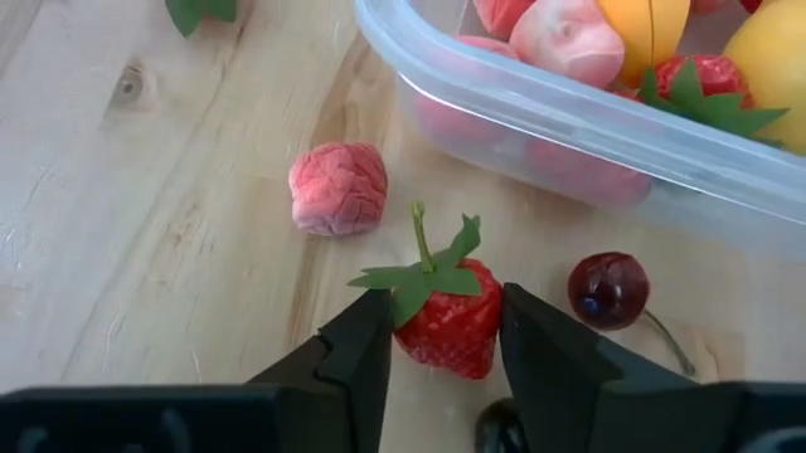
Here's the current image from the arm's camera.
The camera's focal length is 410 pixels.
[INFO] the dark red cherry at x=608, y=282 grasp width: 2.2 centimetres.
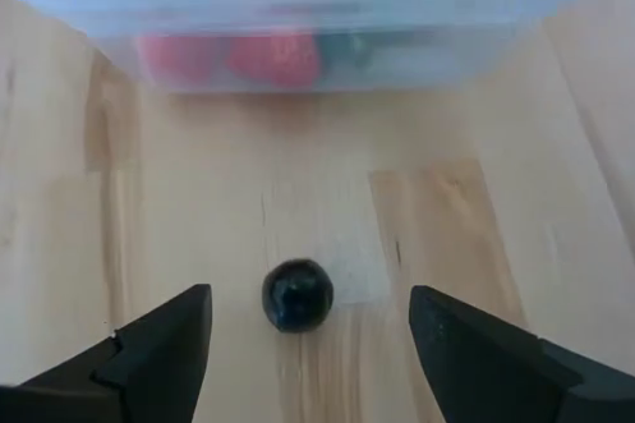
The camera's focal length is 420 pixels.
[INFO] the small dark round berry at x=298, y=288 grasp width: 2.3 centimetres.
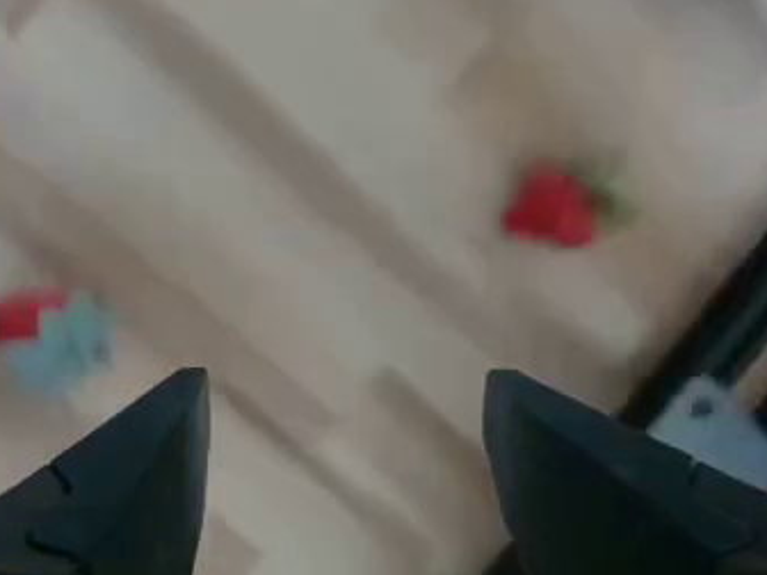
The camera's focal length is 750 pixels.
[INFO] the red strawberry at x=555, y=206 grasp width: 3.2 centimetres.
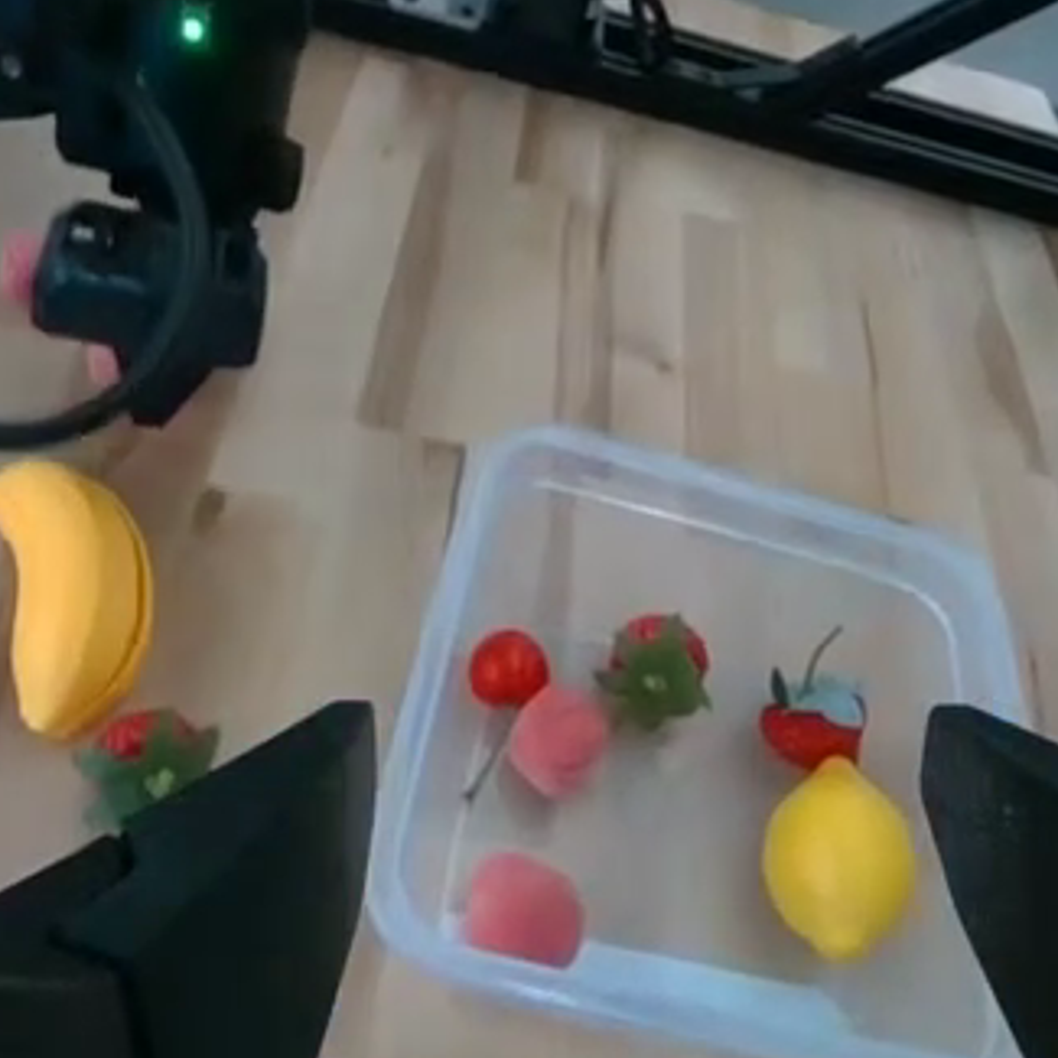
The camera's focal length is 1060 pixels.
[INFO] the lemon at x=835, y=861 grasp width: 4.4 centimetres.
